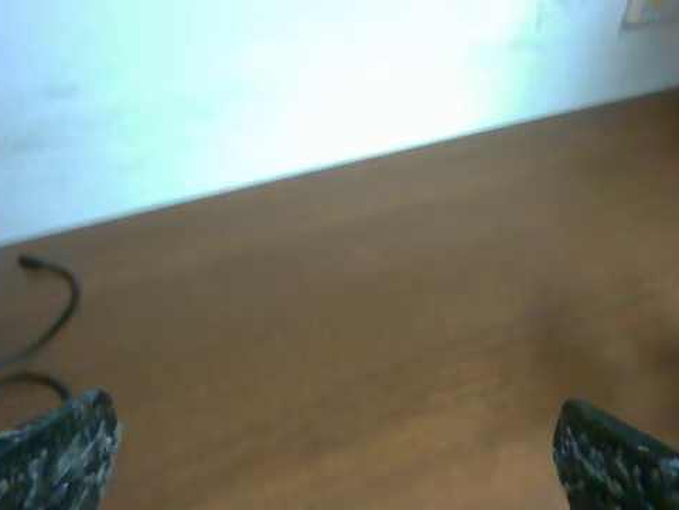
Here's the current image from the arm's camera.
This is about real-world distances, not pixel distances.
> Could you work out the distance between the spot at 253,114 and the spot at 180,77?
Roughly 10.2 centimeters in a straight line.
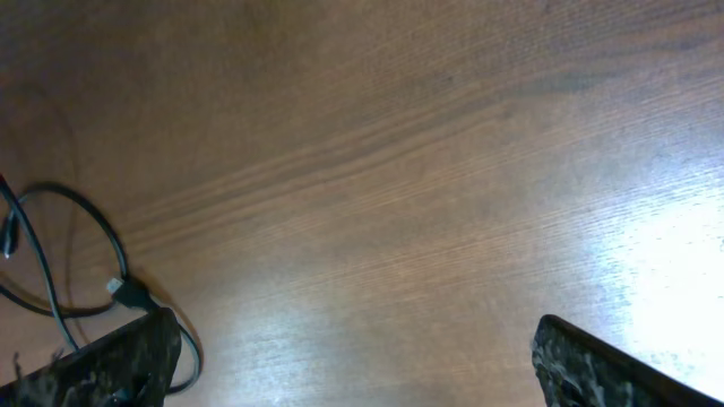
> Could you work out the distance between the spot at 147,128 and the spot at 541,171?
Roughly 28.4 centimeters in a straight line.
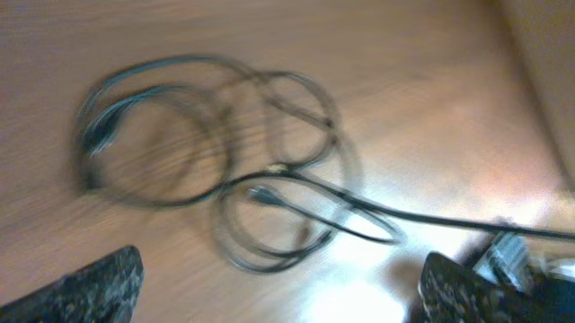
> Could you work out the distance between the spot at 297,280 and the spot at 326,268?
Roughly 4.2 centimeters in a straight line.
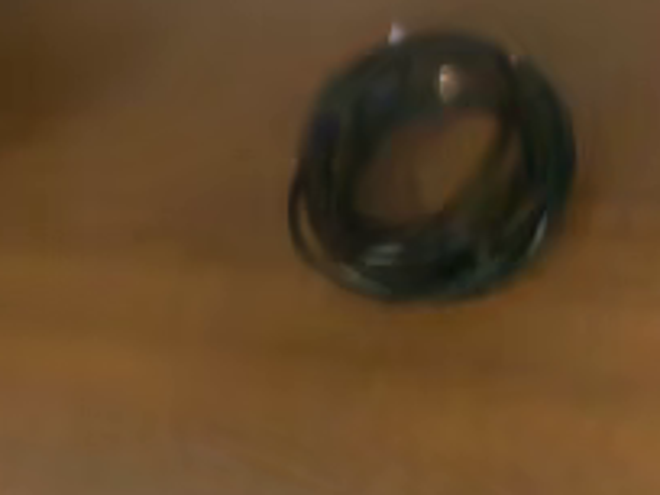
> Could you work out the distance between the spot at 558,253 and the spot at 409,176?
Roughly 9.8 centimeters in a straight line.
